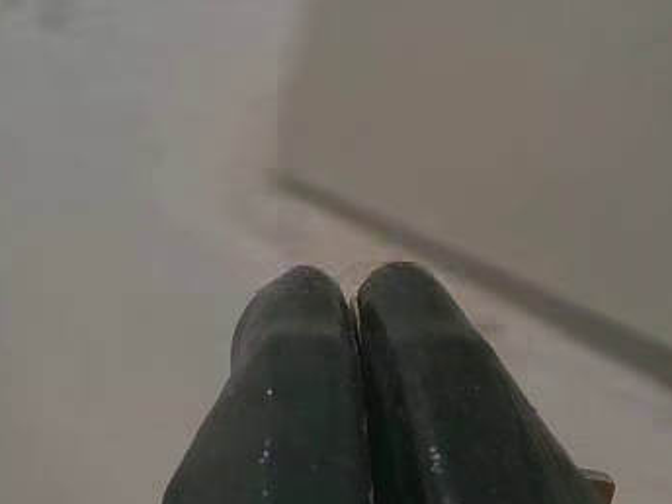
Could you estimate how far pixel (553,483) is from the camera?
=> 6.5 centimeters
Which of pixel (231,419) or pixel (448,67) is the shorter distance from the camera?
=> pixel (231,419)
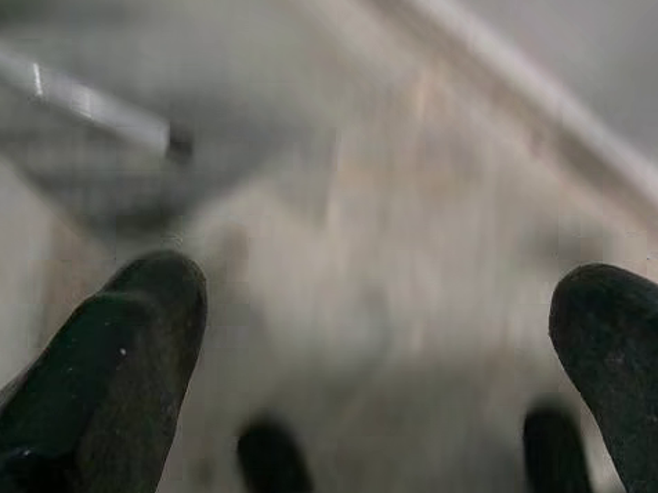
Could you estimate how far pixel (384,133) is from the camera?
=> 75.0 centimeters
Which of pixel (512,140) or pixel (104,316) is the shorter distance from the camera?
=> pixel (104,316)
